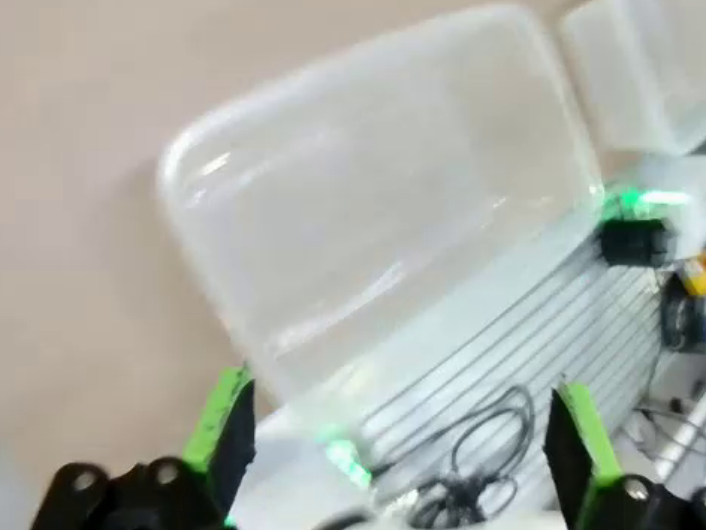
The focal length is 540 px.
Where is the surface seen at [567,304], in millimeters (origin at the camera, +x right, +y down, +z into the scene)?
(325, 61, 777)

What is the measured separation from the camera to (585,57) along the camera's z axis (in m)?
0.57

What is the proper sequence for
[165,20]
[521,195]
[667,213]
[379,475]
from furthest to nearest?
[667,213]
[379,475]
[521,195]
[165,20]

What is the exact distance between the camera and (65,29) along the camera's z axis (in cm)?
33.1

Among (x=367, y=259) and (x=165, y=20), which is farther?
(x=367, y=259)

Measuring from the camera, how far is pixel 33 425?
336mm

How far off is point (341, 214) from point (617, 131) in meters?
0.37

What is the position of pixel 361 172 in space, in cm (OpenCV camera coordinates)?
(0.7, -7.7, 44.8)

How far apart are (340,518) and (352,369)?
12.8 cm

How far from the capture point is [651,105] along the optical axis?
0.51m

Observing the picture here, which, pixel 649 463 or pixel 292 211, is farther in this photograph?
pixel 649 463

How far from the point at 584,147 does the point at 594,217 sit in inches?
2.54

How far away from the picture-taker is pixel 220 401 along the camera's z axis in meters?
0.13

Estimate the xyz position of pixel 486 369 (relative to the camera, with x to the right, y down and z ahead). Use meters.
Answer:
(0.178, 0.140, 0.702)

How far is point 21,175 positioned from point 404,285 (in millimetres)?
322

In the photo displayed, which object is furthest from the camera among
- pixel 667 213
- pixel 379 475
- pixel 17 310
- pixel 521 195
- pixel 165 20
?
pixel 667 213

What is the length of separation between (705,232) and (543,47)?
0.62 meters

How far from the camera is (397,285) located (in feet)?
1.54

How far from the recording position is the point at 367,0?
1.460 ft

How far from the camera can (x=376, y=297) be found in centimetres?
46.0

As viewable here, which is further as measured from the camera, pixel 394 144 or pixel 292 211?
pixel 394 144

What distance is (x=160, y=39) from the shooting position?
1.198 feet

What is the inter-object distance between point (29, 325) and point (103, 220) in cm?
9.3
